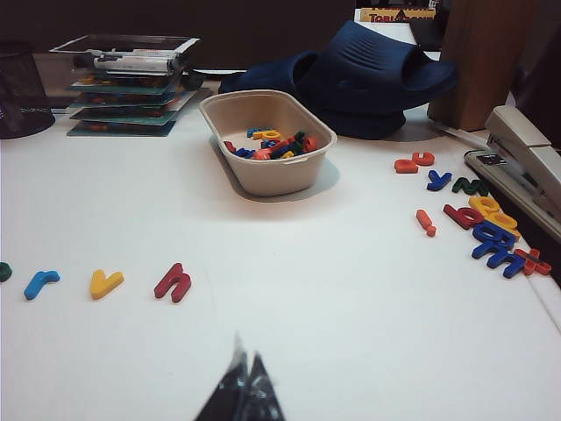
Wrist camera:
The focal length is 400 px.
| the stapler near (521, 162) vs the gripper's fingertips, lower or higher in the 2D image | higher |
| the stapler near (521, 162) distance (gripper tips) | 0.368 m |
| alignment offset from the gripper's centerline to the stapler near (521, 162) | right by 0.222 m; down by 0.076 m |
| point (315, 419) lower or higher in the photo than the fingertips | lower |
